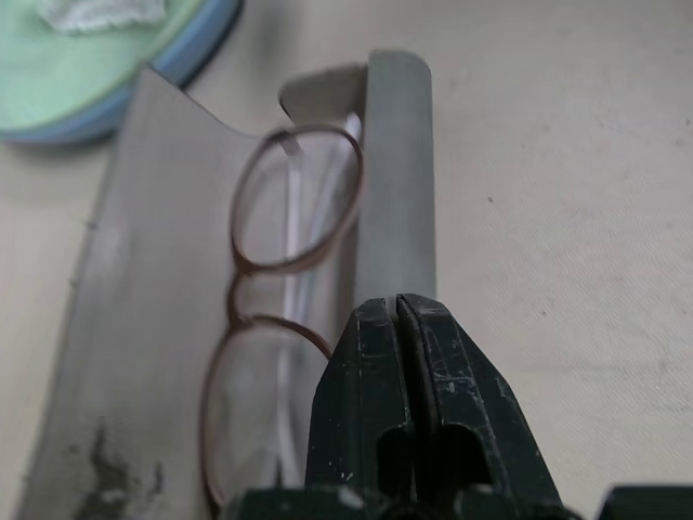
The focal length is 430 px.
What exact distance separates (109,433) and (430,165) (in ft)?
0.380

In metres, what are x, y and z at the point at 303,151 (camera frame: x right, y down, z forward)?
(-0.016, -0.040, 0.157)

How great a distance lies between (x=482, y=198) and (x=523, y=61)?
5.1 cm

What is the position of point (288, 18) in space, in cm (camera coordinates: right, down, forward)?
(-2.6, -10.8, 18.9)

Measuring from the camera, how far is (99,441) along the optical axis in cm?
11.2

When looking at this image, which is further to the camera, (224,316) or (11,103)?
(11,103)

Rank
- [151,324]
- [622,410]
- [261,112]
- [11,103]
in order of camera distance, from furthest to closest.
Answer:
[11,103], [261,112], [151,324], [622,410]

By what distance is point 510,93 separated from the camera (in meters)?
0.135

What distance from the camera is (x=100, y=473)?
10.9 centimetres

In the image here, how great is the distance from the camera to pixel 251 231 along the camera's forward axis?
149 mm

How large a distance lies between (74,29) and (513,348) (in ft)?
0.885

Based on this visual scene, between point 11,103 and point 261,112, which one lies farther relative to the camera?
point 11,103

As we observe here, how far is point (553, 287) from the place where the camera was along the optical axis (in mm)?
113

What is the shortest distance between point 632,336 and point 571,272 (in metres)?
0.021

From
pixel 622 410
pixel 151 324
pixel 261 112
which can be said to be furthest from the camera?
pixel 261 112

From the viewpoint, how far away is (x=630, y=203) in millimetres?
114

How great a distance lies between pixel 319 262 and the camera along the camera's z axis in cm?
13.5

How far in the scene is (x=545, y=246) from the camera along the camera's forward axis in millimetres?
117

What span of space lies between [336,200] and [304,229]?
0.014 metres

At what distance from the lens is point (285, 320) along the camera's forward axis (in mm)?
131

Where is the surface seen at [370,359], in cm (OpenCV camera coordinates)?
(0.4, 1.6, 7.1)

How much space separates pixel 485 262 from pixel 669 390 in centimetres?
5.2

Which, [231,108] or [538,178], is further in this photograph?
[231,108]
